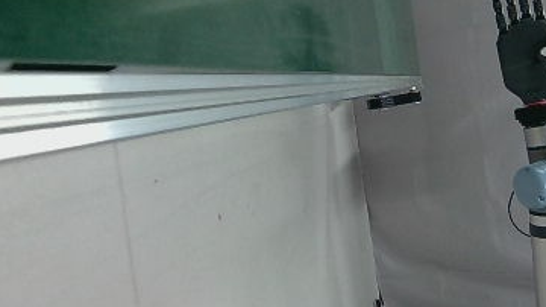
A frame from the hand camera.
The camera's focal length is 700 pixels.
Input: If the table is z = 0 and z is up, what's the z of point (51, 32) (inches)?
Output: approx. 0.0 in
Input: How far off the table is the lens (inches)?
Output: approx. 3.7 in
